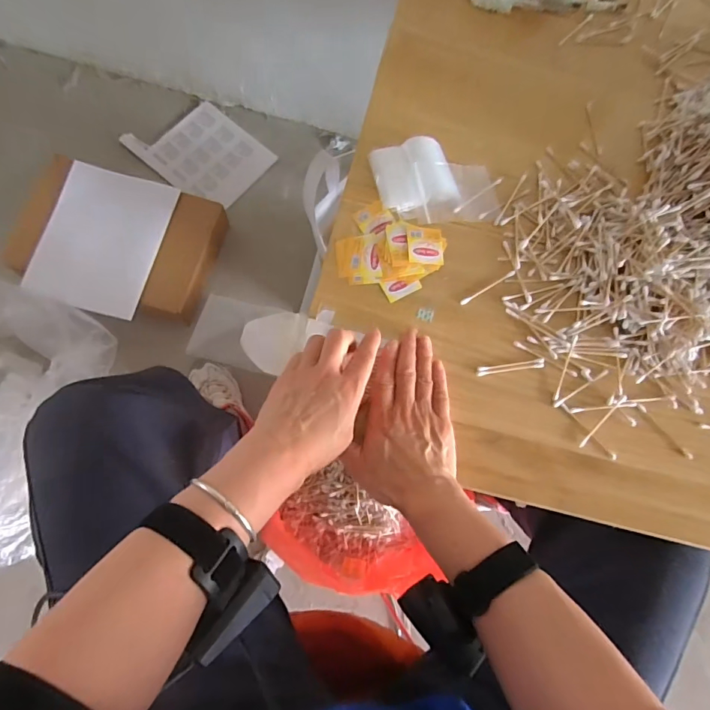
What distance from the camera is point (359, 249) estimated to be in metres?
0.476

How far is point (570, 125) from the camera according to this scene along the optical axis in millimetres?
539

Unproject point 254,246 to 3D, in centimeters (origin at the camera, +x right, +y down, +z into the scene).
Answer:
(-23.5, -25.5, 104.4)

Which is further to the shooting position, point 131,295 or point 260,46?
point 260,46

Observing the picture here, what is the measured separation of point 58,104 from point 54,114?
2.8 cm

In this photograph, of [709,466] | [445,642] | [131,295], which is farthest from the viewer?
[131,295]

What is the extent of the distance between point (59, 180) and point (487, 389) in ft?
3.565

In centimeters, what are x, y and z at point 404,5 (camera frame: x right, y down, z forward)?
(6.0, -42.5, 54.1)

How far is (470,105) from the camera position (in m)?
0.537

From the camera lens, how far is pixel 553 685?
0.894 ft

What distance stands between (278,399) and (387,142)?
328 millimetres

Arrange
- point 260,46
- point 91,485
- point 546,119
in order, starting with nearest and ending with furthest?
1. point 91,485
2. point 546,119
3. point 260,46

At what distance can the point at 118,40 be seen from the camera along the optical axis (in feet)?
3.614

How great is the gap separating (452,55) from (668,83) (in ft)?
0.915

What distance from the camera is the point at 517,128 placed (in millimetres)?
533

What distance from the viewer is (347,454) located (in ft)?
1.340

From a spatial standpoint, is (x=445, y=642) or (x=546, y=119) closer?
(x=445, y=642)

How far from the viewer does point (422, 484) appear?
38.1 centimetres

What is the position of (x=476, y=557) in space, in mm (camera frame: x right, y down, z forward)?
(92, 153, 336)

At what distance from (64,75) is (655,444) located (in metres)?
1.568

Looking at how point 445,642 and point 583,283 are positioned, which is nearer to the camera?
point 445,642

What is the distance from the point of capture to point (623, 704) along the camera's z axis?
0.843ft

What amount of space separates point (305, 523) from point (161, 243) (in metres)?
0.663
